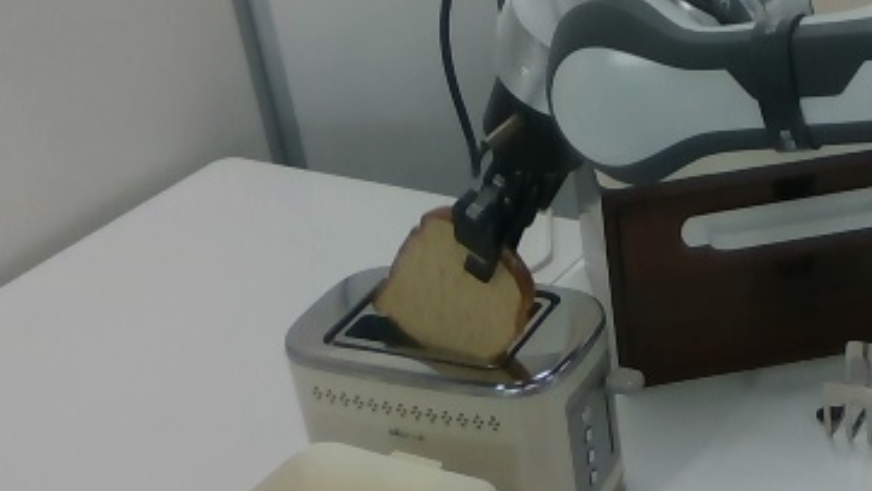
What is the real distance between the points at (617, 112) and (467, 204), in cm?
23.1
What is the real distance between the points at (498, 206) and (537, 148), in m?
0.083
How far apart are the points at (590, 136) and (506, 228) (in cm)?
24.9
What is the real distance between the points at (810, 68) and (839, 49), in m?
0.017
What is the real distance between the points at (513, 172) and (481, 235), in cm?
4.8
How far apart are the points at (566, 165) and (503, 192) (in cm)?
4.6
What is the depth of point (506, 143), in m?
0.956
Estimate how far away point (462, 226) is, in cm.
99.2
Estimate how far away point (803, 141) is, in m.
0.736
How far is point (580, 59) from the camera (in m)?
0.765
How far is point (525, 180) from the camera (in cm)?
98.7
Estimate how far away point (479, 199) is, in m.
0.972
